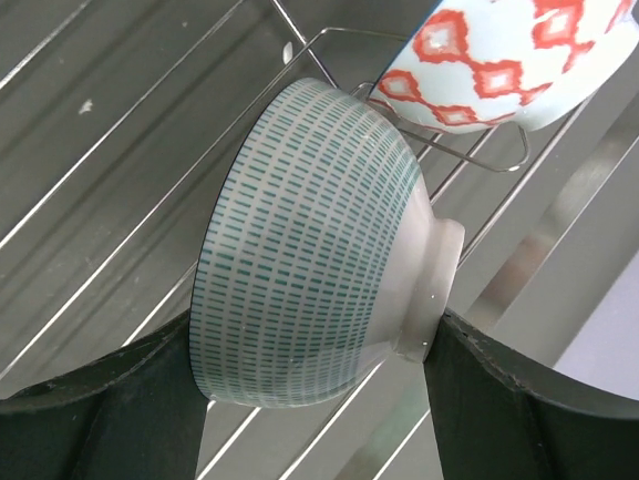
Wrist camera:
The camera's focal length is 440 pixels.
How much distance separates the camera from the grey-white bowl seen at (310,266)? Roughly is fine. I'd estimate 4 in.
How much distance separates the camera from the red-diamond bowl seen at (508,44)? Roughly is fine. I'd estimate 5 in.
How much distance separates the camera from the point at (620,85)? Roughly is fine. I'd estimate 14 in.
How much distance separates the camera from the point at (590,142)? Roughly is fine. I'd estimate 15 in.
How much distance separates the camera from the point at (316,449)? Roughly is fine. I'd estimate 12 in.
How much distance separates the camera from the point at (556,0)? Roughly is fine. I'd estimate 5 in.
